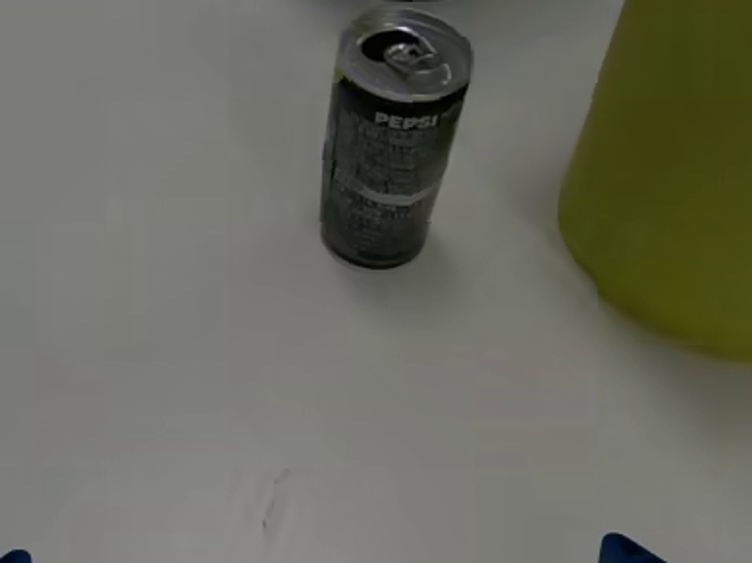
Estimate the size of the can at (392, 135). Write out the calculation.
Physical size ≈ 10.9 cm
Opposite edges: (370, 267), (413, 11)
Size in the image = √((413 − 370)² + (267 − 11)²) = 260 px
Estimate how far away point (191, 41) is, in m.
0.43
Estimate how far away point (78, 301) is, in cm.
32.3
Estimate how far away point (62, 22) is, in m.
0.43
